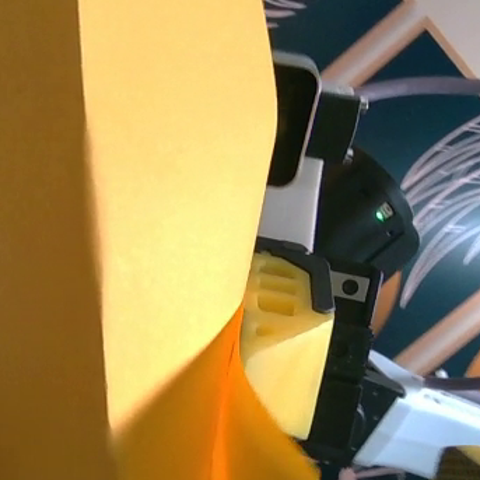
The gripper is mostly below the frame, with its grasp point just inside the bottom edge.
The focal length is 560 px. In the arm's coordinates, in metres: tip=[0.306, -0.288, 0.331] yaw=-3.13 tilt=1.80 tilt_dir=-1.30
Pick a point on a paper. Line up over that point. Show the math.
Paper: at (9, 210)
Going straight down, the gripper lands at: (182, 470)
Error right in the picture ≈ -0.050 m
Error up in the picture ≈ -0.008 m (measured parallel to the ground, though from here the point appears above the landing spot)
Picture right, in the arm's axes = (cos(yaw), sin(yaw)) = (cos(-3.13), sin(-3.13)) = (-1.000, -0.012)
Picture up, in the arm's axes = (-sin(yaw), cos(yaw)) = (0.012, -1.000)
Move = error right × picture right + error up × picture up = -0.050 × (-1.000, -0.012) + (-0.008) × (0.012, -1.000) = (0.050, 0.009) m
Target = tip + move = (0.306, -0.288) + (0.050, 0.009) = (0.356, -0.279) m
Distance to move = √(0.050² + 0.009²) = 0.051 m
Lined up before the move (within 0.02 m)? 0.051 ≥ 0.02, so no
